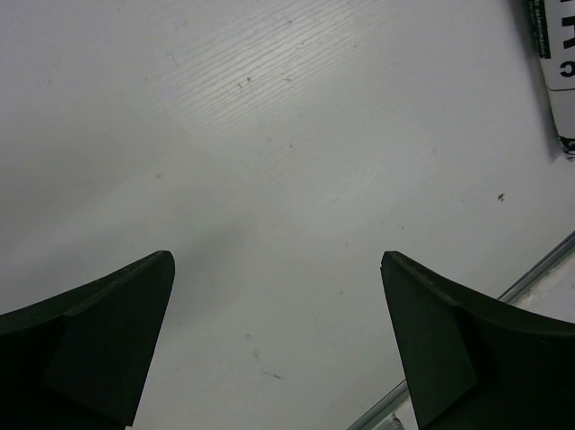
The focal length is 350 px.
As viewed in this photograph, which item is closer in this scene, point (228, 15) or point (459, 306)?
point (459, 306)

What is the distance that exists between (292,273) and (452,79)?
0.748 feet

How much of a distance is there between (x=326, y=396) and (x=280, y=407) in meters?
0.049

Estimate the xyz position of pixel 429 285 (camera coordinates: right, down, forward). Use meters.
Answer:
(0.041, 0.020, 0.099)

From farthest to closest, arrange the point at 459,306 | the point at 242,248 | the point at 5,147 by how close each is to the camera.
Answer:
1. the point at 242,248
2. the point at 5,147
3. the point at 459,306

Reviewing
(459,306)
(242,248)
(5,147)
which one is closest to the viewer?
(459,306)

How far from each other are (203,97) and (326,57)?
10.2 centimetres

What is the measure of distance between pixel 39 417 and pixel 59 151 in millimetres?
195

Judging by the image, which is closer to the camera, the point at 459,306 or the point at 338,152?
the point at 459,306

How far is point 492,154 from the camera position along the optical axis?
34.9cm

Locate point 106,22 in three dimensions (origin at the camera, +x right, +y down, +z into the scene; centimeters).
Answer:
(-11.3, -12.1, 21.7)

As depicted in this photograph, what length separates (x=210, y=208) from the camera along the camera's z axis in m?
0.263

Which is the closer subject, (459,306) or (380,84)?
(459,306)

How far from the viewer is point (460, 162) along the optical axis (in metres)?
0.337

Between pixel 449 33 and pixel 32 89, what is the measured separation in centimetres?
32.4

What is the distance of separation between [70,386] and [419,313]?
0.095 meters

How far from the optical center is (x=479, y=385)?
0.235 ft

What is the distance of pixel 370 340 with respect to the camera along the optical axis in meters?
0.347

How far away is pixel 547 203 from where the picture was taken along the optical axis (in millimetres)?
394

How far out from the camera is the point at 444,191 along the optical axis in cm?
33.8

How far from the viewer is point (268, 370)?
31.2 cm

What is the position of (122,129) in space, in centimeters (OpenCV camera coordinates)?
(-11.0, -5.7, 23.2)

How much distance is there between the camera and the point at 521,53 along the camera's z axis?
0.334 m
